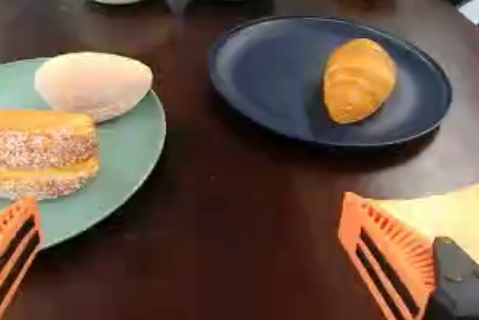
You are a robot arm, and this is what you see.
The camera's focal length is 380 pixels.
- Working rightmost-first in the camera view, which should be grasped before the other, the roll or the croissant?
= the croissant
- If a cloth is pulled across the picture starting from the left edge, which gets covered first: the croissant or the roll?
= the roll
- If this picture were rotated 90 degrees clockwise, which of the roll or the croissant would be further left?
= the roll
